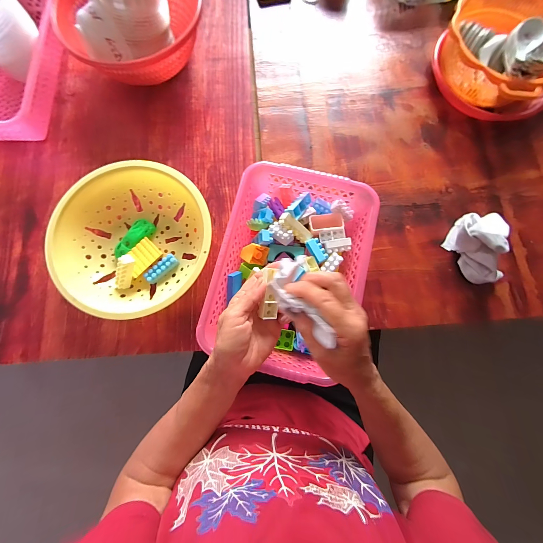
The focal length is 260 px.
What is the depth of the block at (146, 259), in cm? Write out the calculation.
Opposite edges: (132, 277), (162, 251)
Actual span ≈ 6.9 cm
Span in the image = √((162 - 132)² + (277 - 251)²) = 40 px
Distance from the camera = focal length × actual span / span in the image = 260 × 6.9 / 40 = 44.9 cm
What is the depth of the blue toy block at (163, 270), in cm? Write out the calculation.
Opposite edges: (147, 282), (176, 257)
Actual span ≈ 6.5 cm
Span in the image = √((176 - 147)² + (282 - 257)²) = 38 px
Distance from the camera = focal length × actual span / span in the image = 260 × 6.5 / 38 = 44.5 cm
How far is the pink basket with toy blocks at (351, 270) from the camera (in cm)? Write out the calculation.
Opposite edges: (322, 172), (263, 373)
Actual span ≈ 33.7 cm
Span in the image = √((322 - 263)² + (373 - 172)²) = 209 px
Distance from the camera = focal length × actual span / span in the image = 260 × 33.7 / 209 = 41.9 cm
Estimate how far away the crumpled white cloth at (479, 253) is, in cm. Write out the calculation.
Opposite edges: (475, 213), (475, 284)
Actual span ≈ 11.8 cm
Span in the image = 284 - 213 = 71 px
Distance from the camera = focal length × actual span / span in the image = 260 × 11.8 / 71 = 43.2 cm
